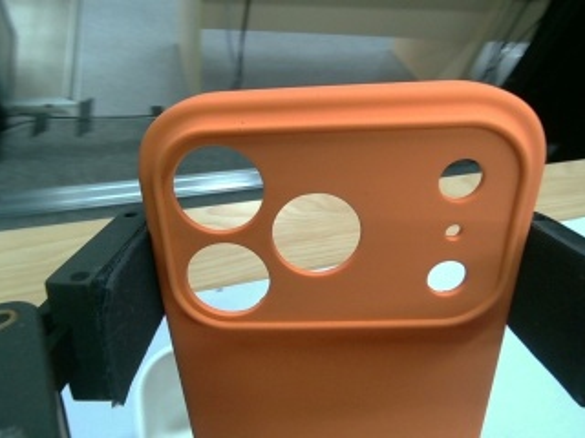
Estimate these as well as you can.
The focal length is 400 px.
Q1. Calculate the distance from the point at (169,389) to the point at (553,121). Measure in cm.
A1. 153.1 centimetres.

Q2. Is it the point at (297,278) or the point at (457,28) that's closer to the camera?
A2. The point at (297,278).

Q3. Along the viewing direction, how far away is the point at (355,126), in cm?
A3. 6.5 centimetres.

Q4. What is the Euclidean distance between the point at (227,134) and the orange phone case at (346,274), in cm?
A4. 3.4 centimetres.

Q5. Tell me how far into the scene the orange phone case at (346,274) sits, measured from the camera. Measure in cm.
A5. 7.6 centimetres.

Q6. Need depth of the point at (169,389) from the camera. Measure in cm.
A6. 18.8 centimetres.

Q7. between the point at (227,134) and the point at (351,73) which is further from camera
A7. The point at (351,73).

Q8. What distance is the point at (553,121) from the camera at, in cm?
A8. 133.4 centimetres.

